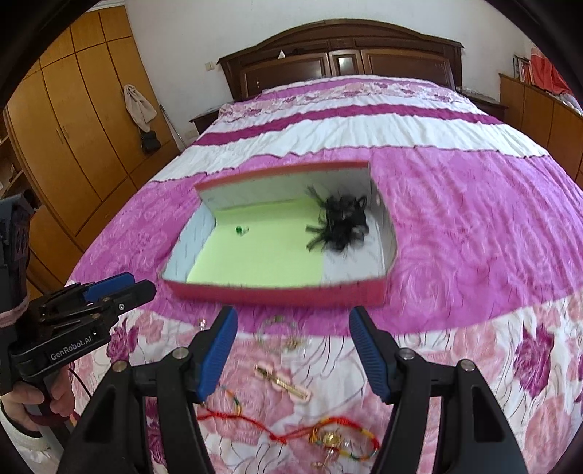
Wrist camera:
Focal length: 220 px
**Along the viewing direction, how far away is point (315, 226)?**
The depth is 312 millimeters.

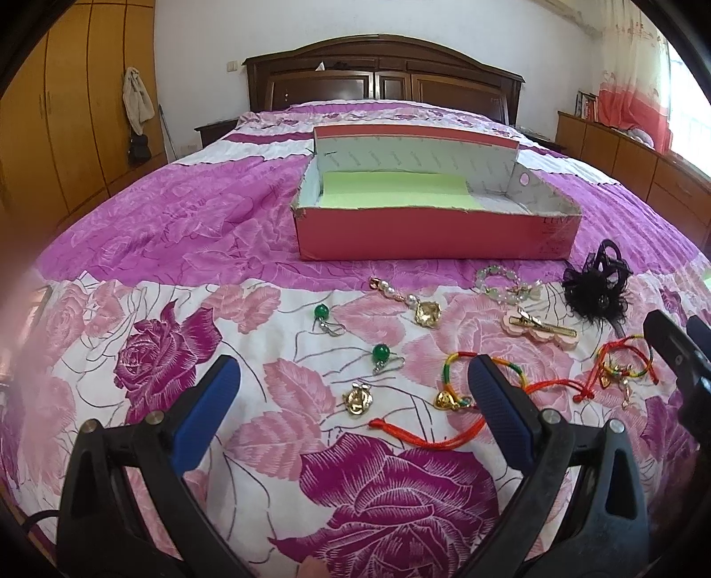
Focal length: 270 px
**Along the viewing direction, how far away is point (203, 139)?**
The depth is 1490 millimeters.

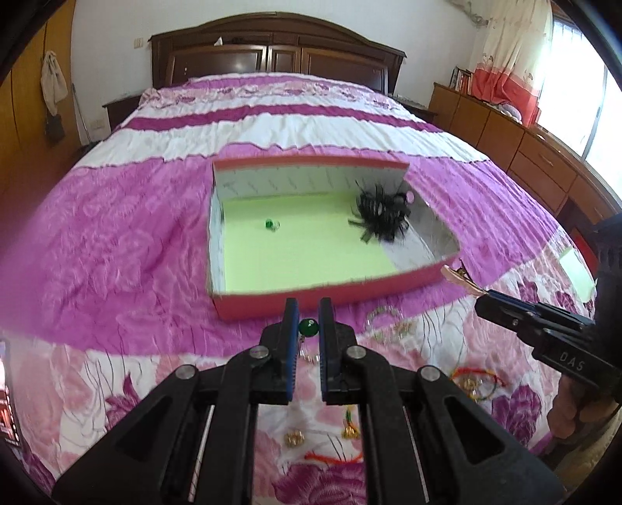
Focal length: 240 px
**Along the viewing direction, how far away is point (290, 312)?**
The depth is 105 millimeters.

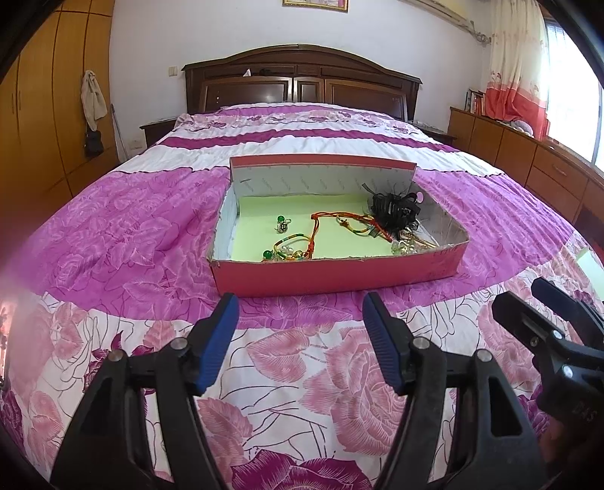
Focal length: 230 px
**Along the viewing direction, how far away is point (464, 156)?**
The depth is 814 millimeters.

